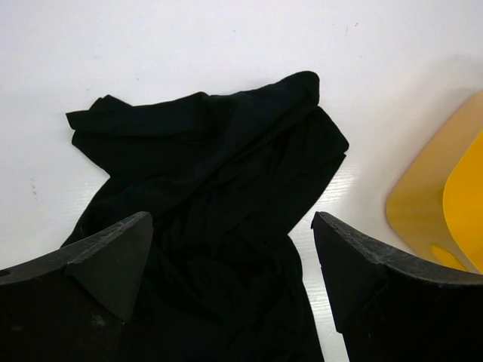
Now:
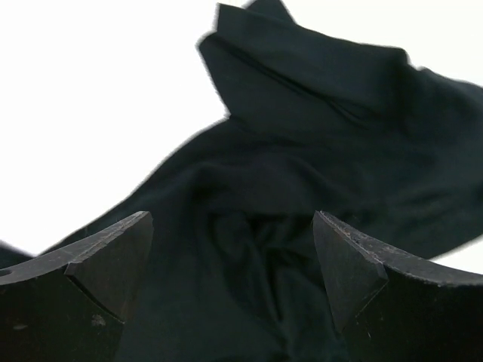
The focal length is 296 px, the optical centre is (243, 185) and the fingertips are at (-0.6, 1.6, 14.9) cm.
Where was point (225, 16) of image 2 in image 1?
[73, 119]
